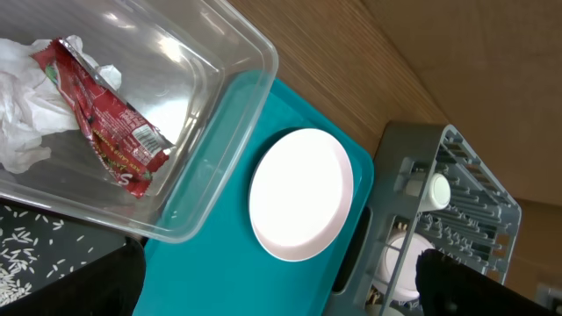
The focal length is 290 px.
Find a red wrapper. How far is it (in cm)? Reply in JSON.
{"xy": [126, 139], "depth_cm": 26.1}
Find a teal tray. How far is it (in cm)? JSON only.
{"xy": [215, 276], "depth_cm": 35.3}
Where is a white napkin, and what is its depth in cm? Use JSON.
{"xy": [36, 112], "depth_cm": 21.4}
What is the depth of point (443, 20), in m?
0.423
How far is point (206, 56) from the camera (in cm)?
31.1
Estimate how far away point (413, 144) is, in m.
0.475
